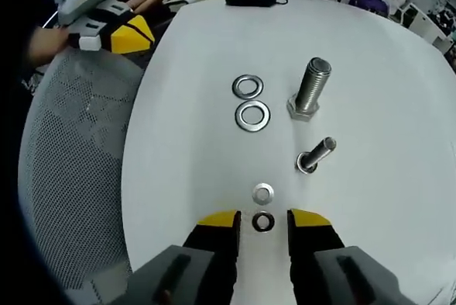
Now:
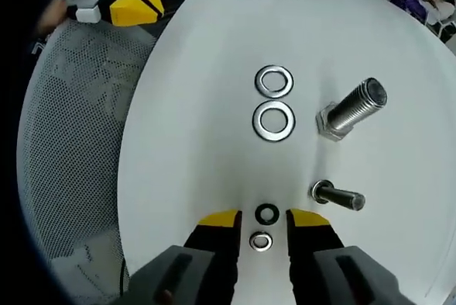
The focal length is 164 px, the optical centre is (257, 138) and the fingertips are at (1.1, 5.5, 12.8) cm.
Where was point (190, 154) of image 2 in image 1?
[186, 156]
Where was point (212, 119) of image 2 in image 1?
[202, 124]
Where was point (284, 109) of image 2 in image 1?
[260, 105]
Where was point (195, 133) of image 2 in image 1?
[189, 137]
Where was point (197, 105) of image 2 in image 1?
[188, 116]
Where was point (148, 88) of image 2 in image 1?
[142, 110]
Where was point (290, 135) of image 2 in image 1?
[268, 123]
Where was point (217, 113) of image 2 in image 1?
[205, 119]
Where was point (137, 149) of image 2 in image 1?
[138, 165]
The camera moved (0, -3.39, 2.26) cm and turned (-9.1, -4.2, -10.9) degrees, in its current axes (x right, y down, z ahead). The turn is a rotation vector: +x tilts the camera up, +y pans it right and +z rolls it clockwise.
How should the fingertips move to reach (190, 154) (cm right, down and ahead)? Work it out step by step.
Match in image 1: (186, 156)
Lens distortion: small
With the camera's turn undone = (186, 156) rotated by (9.1, 4.2, 10.9) degrees = (200, 118)
Disparity in y = 118 − 154 = -36 px
Pixels from centre = 118 − 138 = -20 px
Depth = (focal length × move down − pixels from centre × move ahead) / disparity = (164 × (-3.39) − (-20) × 2.26) / (-36) = (-555.96 − (-45.2)) / (-36) = -510.76 / (-36) = 14.2 cm
Right of the camera ≈ -6.3 cm
Down from the camera ≈ 1.4 cm
From the fingertips = (right, down, depth) − fingertips = (-6.3, 1.4, 14.2) − (1.1, 5.5, 12.8) = (-7.4, -4.1, 1.4) cm
Between the fingers? no
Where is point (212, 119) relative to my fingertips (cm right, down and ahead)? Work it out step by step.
Match in image 1: (202, 124)
Lens distortion: small
With the camera's turn undone = (202, 124) rotated by (9.1, 4.2, 10.9) degrees = (220, 89)
Disparity in y = 89 − 119 = -30 px
Pixels from centre = 89 − 138 = -49 px
Depth = (focal length × move down − pixels from centre × move ahead) / disparity = (164 × (-3.39) − (-49) × 2.26) / (-30) = (-555.96 − (-110.74)) / (-30) = -445.22 / (-30) = 14.8 cm
Right of the camera ≈ -4.2 cm
Down from the camera ≈ -1.8 cm
From the fingertips = (right, down, depth) − fingertips = (-4.2, -1.8, 14.8) − (1.1, 5.5, 12.8) = (-5.3, -7.3, 2.0) cm
Between the fingers? no
